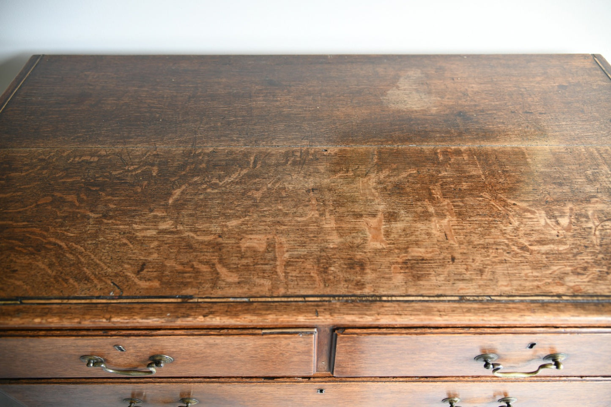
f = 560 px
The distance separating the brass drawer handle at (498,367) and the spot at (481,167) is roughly 297 millimeters.
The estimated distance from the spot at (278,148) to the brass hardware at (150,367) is 379 millimeters.
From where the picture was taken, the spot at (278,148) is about 893 millimeters away.
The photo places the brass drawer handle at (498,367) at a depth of 771 millimeters.
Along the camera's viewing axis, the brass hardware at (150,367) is 770 millimeters out.
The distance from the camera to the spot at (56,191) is 826 millimeters.
